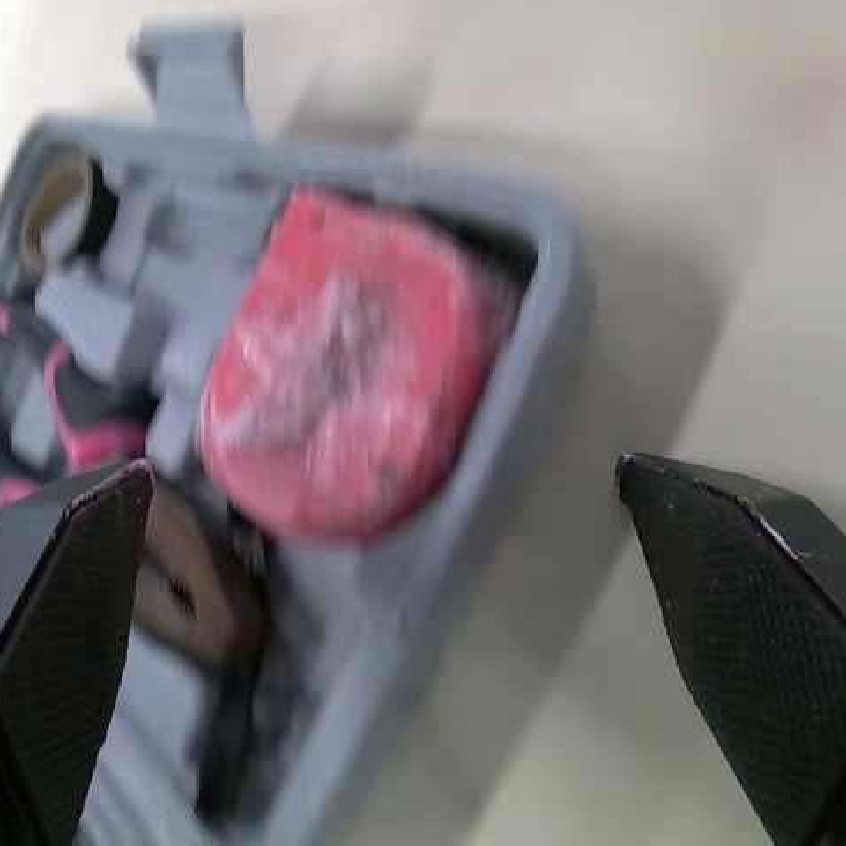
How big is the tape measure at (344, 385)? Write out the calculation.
Physical size ≈ 5.5 cm
Endpoints: (277, 534), (420, 219)
Size in the image = √((420 − 277)² + (534 − 219)²) = 346 px
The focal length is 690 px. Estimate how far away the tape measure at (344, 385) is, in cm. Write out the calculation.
Depth = focal length × physical size ÷ size in the image = 690 × 5.5 ÷ 346 = 11.0 cm
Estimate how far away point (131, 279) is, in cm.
18.2
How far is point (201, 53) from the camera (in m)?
0.139
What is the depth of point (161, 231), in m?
0.180
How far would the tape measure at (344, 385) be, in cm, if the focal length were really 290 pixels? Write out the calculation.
Depth = focal length × physical size ÷ size in the image = 290 × 5.5 ÷ 346 = 4.6 cm
